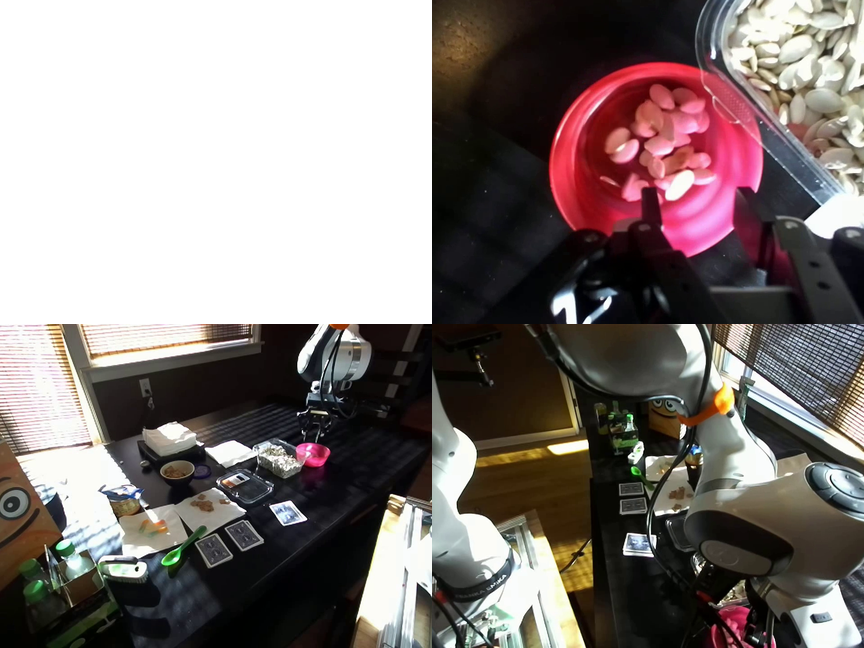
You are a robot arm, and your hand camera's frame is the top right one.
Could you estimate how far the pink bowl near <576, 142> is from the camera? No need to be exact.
228 millimetres

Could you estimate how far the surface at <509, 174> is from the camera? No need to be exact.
245 millimetres

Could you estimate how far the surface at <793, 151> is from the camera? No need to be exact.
191 millimetres

